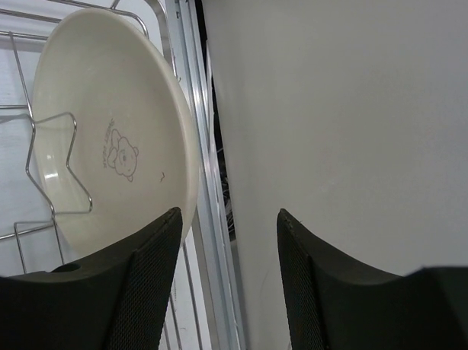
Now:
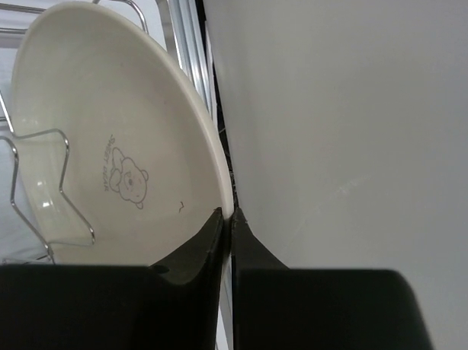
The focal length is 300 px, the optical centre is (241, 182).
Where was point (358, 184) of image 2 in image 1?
[336, 182]
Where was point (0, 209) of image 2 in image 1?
[16, 184]
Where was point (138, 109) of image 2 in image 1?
[132, 95]
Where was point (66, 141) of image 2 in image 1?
[75, 123]
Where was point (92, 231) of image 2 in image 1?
[91, 200]
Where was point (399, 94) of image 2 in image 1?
[368, 99]
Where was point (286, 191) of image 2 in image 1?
[275, 191]
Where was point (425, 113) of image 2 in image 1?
[390, 115]
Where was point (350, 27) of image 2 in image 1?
[326, 42]
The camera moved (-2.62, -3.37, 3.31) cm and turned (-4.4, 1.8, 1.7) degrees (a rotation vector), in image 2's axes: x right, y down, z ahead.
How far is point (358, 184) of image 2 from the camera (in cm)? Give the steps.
Match in image 1: (336, 182)
Lens distortion: small
With the camera's turn undone = (336, 182) rotated by (4.4, -1.8, -1.7) degrees = (326, 156)
Parallax in x = 326 − 358 = -32 px
Pixels from centre = 326 − 241 = 85 px
Depth = (focal length × move right − pixels from centre × move ahead) / parallax = (300 × (-2.62) − 85 × 3.31) / (-32) = (-786 − 281.35) / (-32) = -1067.35 / (-32) = 33.4 cm
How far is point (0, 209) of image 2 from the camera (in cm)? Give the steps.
Match in image 1: (16, 184)
Lens distortion: small
With the camera's turn undone = (16, 184) rotated by (4.4, -1.8, -1.7) degrees = (0, 168)
Parallax in y = 168 − 209 = -41 px
Pixels from centre = 168 − 182 = -14 px
Depth = (focal length × move down − pixels from centre × move ahead) / parallax = (300 × (-3.37) − (-14) × 3.31) / (-41) = (-1011 − (-46.34)) / (-41) = -964.66 / (-41) = 23.5 cm
